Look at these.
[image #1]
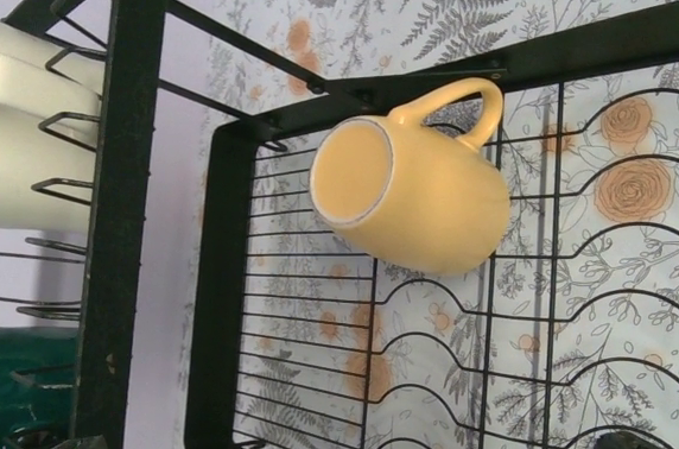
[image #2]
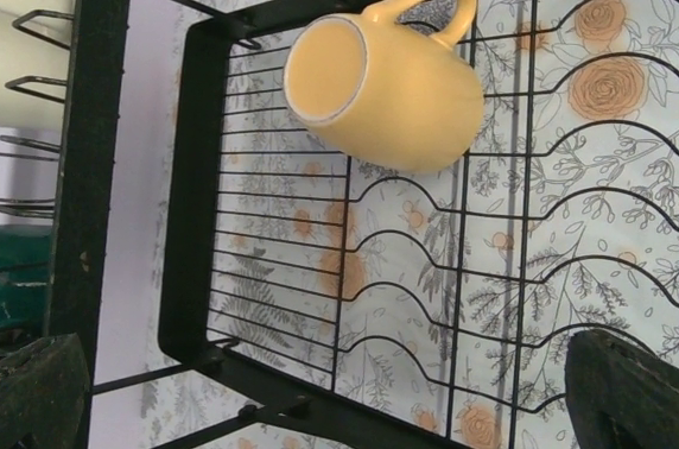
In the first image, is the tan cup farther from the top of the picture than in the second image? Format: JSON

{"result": "yes"}

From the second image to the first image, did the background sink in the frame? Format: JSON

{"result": "yes"}

